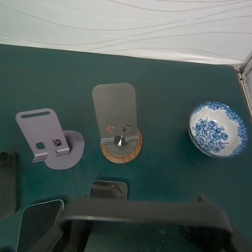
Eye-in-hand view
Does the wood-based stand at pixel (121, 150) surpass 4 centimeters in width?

yes

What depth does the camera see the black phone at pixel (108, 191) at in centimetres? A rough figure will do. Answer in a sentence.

From the lens, the black phone at pixel (108, 191) is about 27 centimeters away.

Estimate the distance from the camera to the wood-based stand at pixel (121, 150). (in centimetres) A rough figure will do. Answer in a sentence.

The range from the camera to the wood-based stand at pixel (121, 150) is 31 centimeters.

